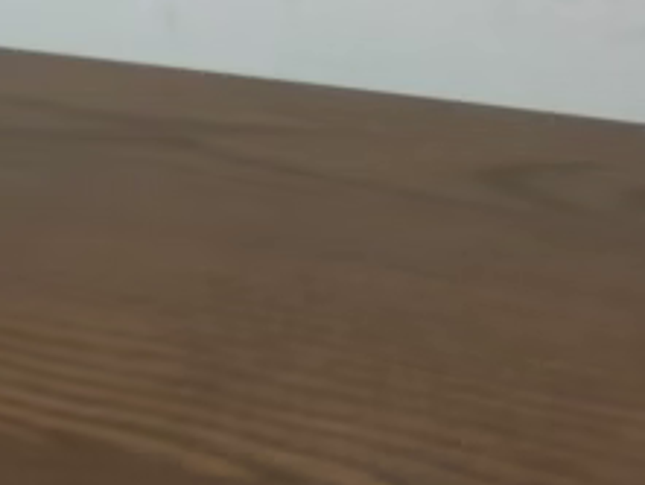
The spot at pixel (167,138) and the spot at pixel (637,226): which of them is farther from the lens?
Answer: The spot at pixel (167,138)
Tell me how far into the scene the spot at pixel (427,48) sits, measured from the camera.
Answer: 0.66 meters
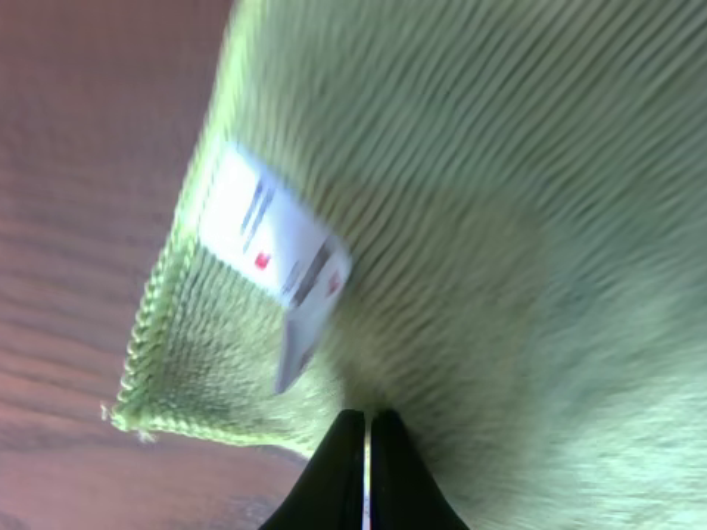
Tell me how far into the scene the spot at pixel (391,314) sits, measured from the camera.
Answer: 0.08 meters
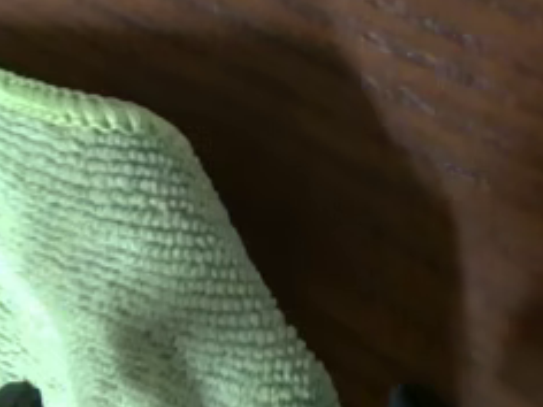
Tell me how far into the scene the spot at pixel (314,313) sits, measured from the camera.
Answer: 0.13 meters
